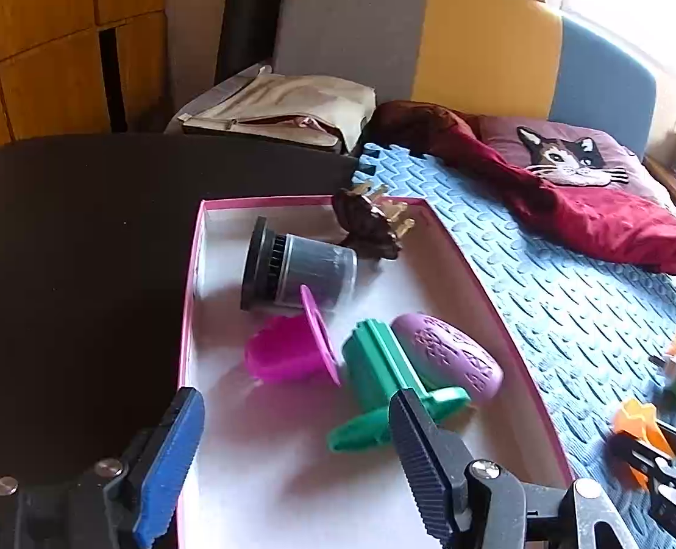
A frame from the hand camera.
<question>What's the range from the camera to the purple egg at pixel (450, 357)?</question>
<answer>7.9 inches.</answer>
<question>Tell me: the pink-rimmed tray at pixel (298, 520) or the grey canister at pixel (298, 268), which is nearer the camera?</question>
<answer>The pink-rimmed tray.</answer>
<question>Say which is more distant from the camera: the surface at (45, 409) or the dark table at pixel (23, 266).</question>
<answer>The dark table at pixel (23, 266).</answer>
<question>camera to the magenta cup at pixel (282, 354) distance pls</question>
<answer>7.2 inches.</answer>
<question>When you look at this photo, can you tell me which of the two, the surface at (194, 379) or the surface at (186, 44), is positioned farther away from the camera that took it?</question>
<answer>The surface at (186, 44).</answer>
